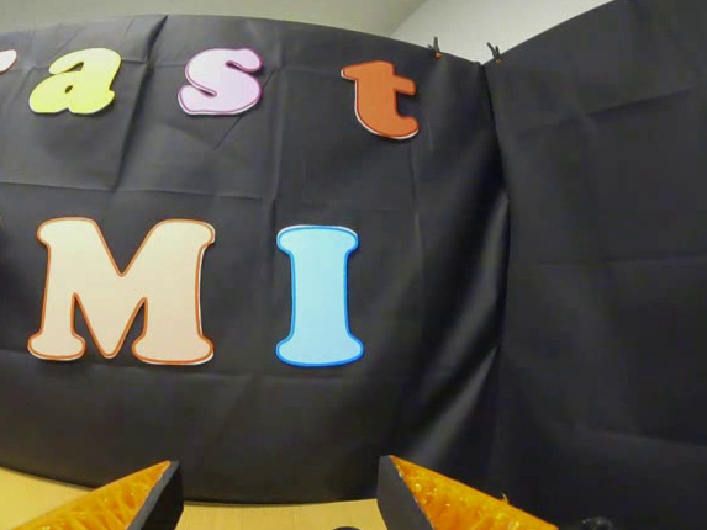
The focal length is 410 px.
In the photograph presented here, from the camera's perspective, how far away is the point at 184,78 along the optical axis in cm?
74.9

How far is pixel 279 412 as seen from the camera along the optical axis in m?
0.693

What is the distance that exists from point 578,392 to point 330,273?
0.589 metres

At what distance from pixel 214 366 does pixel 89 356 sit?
0.796ft

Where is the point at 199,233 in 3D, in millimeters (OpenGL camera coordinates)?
(-289, 71, -699)

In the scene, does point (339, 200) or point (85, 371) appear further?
point (339, 200)

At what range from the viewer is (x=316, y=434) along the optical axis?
710mm

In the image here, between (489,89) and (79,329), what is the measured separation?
124.4 cm

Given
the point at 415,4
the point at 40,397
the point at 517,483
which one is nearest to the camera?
the point at 40,397

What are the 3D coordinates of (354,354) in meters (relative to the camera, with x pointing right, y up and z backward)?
(0.006, -0.199, -0.757)

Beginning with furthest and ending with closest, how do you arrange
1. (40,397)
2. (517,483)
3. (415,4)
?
1. (415,4)
2. (517,483)
3. (40,397)

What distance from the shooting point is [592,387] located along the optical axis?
2.112 ft

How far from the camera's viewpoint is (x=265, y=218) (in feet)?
2.469

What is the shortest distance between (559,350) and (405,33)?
1.981m

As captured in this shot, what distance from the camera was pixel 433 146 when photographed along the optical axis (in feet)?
2.983

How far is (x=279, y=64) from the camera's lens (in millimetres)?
830

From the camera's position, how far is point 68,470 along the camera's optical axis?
525 millimetres

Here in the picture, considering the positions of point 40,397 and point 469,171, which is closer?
point 40,397

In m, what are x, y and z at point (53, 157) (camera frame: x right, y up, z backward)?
(-0.607, 0.274, -0.613)

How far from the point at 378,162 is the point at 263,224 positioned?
0.310m

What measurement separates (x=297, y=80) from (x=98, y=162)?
1.641ft

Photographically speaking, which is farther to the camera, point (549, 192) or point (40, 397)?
point (549, 192)

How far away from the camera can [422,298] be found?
81.3 cm
